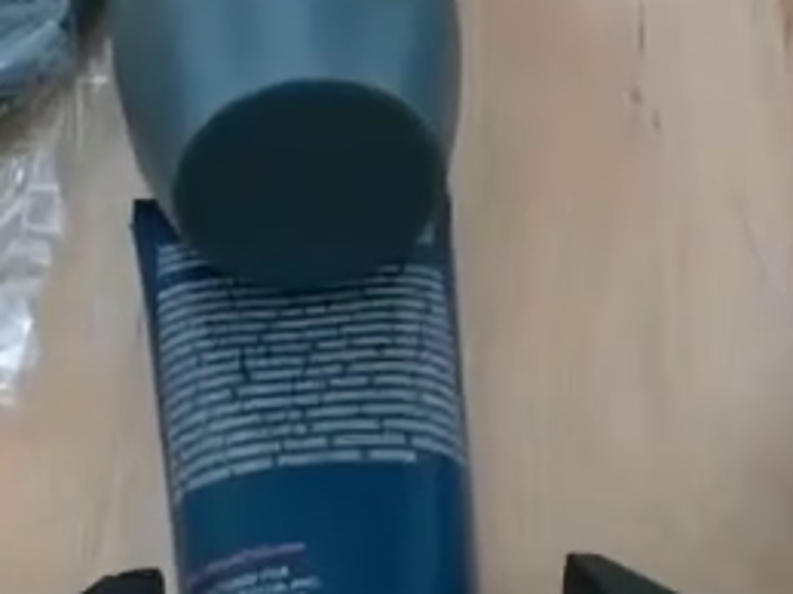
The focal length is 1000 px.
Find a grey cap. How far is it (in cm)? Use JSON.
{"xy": [289, 41], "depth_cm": 9.9}
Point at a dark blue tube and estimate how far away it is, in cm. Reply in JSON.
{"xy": [304, 469], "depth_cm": 10.4}
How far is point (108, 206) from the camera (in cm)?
14.3
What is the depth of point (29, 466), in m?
0.128
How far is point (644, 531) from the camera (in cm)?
12.1
